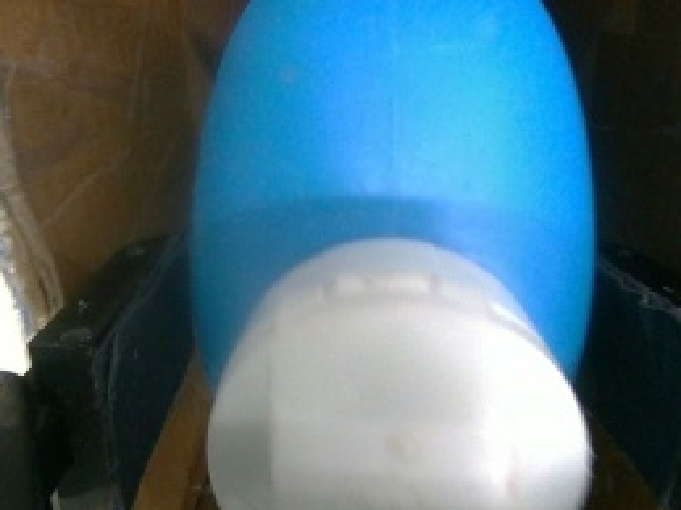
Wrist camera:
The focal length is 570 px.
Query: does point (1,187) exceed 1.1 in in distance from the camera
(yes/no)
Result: Yes.
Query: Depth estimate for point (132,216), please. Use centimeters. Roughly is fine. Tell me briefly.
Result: Seen from the camera, point (132,216) lies at a depth of 9 cm.
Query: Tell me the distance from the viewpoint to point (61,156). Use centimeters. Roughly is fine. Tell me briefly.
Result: The z-distance from the camera to point (61,156) is 8 cm.
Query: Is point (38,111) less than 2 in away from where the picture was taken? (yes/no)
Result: No.
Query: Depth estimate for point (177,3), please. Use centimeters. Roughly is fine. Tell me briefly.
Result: Relative to the camera, point (177,3) sits at a depth of 12 cm.
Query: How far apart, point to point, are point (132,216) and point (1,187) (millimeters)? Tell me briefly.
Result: Point (132,216) and point (1,187) are 25 mm apart.
